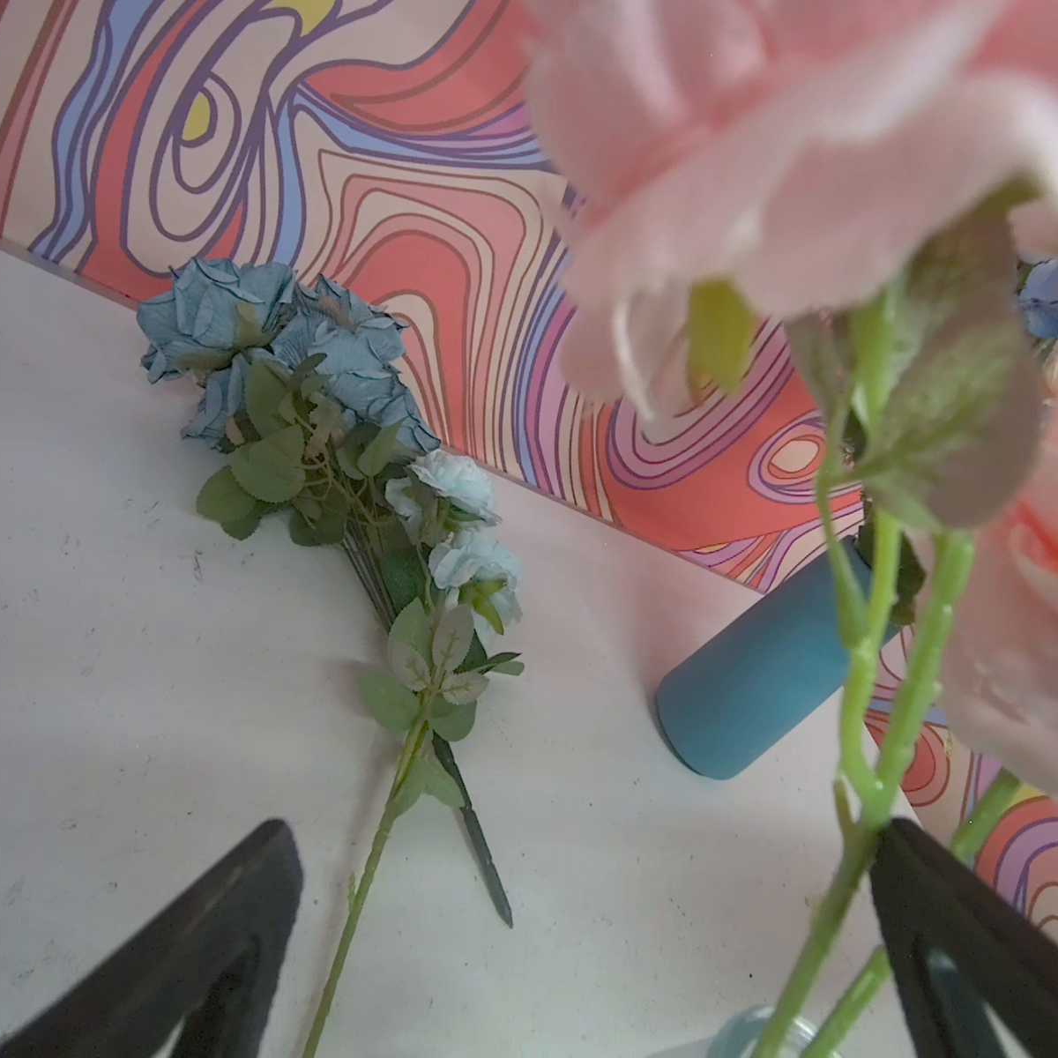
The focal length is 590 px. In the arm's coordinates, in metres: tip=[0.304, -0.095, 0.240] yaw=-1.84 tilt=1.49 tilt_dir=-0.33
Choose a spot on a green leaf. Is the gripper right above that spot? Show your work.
Green leaf: pixel (394, 707)
Spot straight below the gripper: (580, 861)
Gap right in the picture: about 0.019 m (as if seen from straight overhead; perspective puts the point's pixel left of the landing spot)
Gap up in the picture: about 0.167 m
Picture right, in the arm's axes = (cos(yaw), sin(yaw)) = (cos(-1.84), sin(-1.84)) = (-0.266, -0.964)
Picture up, in the arm's axes = (-sin(yaw), cos(yaw)) = (0.964, -0.266)
Move = gap right * picture right + gap up * picture up = 0.019 * (-0.266, -0.964) + 0.167 * (0.964, -0.266) = (0.156, -0.063) m
New position = tip + move = (0.304, -0.095) + (0.156, -0.063) = (0.460, -0.158) m
Length of the move = sqrt(0.156^2 + (-0.063)^2) = 0.168 m
Lined up (within 0.02 m)? 0.168 >= 0.02, so no
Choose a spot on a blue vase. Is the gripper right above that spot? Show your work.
Blue vase: pixel (741, 692)
Spot straight below the gripper: (580, 861)
Gap right in the picture: about 0.264 m
Gap up in the picture: about 0.271 m
Picture right, in the arm's axes = (cos(yaw), sin(yaw)) = (cos(-1.84), sin(-1.84)) = (-0.266, -0.964)
Picture up, in the arm's axes = (-sin(yaw), cos(yaw)) = (0.964, -0.266)
Move = gap right * picture right + gap up * picture up = 0.264 * (-0.266, -0.964) + 0.271 * (0.964, -0.266) = (0.191, -0.327) m
New position = tip + move = (0.304, -0.095) + (0.191, -0.327) = (0.495, -0.422) m
Length of the move = sqrt(0.191^2 + (-0.327)^2) = 0.379 m
Lined up (within 0.02 m)? 0.379 >= 0.02, so no
